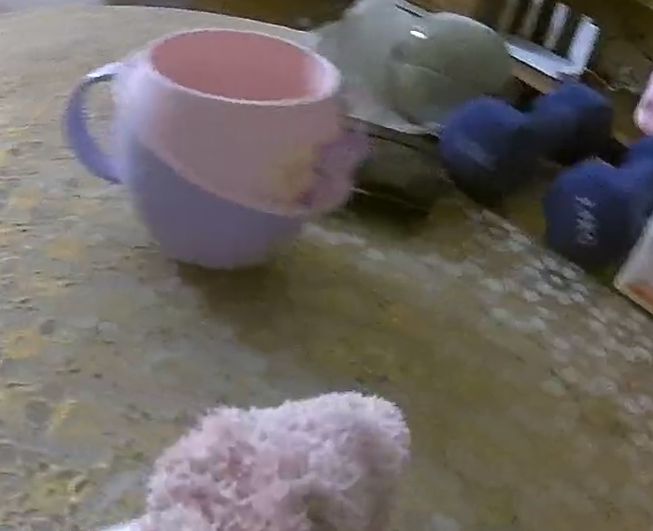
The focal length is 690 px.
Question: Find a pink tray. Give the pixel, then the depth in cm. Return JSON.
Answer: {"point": null, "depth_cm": null}

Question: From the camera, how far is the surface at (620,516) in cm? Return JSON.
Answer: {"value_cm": 26.9}

